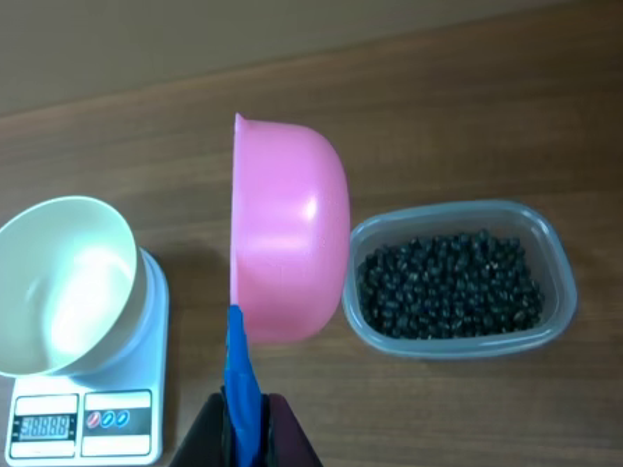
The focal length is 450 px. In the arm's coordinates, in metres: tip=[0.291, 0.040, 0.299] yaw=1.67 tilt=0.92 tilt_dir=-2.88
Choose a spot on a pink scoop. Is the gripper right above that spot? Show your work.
Pink scoop: at (287, 230)
Going straight down, the gripper lands at: (326, 466)
Gap right in the picture: about 0.010 m (measured parallel to the ground, though from here the point appears left of the landing spot)
Gap up in the picture: about 0.042 m
Picture right, in the arm's axes = (cos(yaw), sin(yaw)) = (cos(1.67), sin(1.67)) = (-0.099, 0.995)
Picture up, in the arm's axes = (-sin(yaw), cos(yaw)) = (-0.995, -0.099)
Move = gap right * picture right + gap up * picture up = 0.010 * (-0.099, 0.995) + 0.042 * (-0.995, -0.099) = (-0.043, 0.006) m
Target = tip + move = (0.291, 0.040) + (-0.043, 0.006) = (0.248, 0.046) m
Length of the move = sqrt((-0.043)^2 + 0.006^2) = 0.043 m
Lined up (within 0.02 m)? 0.043 >= 0.02, so no
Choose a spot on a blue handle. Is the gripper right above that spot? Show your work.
Blue handle: at (245, 384)
Going straight down, the gripper lands at: (326, 466)
Gap right in the picture: about 0.002 m
Gap up in the picture: about 0.003 m
Picture right, in the arm's axes = (cos(yaw), sin(yaw)) = (cos(1.67), sin(1.67)) = (-0.099, 0.995)
Picture up, in the arm's axes = (-sin(yaw), cos(yaw)) = (-0.995, -0.099)
Move = gap right * picture right + gap up * picture up = 0.002 * (-0.099, 0.995) + 0.003 * (-0.995, -0.099) = (-0.003, 0.002) m
Target = tip + move = (0.291, 0.040) + (-0.003, 0.002) = (0.288, 0.042) m
Length of the move = sqrt((-0.003)^2 + 0.002^2) = 0.004 m
Lined up (within 0.02 m)? 0.004 < 0.02, so yes
